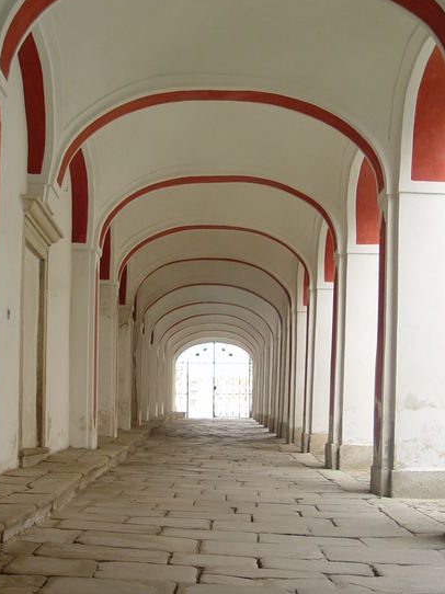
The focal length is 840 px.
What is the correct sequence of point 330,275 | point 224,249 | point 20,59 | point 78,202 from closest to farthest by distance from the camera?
point 20,59
point 78,202
point 330,275
point 224,249

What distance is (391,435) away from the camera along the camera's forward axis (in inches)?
292

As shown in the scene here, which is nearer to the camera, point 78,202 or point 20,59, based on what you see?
point 20,59

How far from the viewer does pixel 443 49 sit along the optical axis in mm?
5850

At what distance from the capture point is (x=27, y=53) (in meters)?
7.41

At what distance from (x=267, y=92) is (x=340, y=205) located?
2.63 meters

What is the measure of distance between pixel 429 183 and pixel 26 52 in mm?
3804

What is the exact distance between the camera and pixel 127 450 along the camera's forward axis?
1186 cm

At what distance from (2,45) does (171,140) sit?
5.39m

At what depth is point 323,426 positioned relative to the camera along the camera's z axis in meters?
13.2

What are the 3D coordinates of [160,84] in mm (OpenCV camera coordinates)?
(-609, -2083, 8290)

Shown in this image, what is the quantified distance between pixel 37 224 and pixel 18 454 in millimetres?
2166

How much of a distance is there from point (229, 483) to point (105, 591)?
15.6ft

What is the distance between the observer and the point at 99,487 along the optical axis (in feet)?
25.1

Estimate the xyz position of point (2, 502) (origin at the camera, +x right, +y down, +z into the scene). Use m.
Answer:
(-1.37, 1.28, 5.18)

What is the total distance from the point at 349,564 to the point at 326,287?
9.29 m

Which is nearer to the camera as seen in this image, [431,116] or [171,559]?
[171,559]

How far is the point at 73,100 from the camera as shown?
322 inches

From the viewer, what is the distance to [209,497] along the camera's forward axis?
7.08m

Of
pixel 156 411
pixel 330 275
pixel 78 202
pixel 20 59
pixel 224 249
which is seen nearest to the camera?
pixel 20 59

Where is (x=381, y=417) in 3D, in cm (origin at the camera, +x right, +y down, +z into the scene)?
(144, 108, 754)

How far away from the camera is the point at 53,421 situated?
938cm
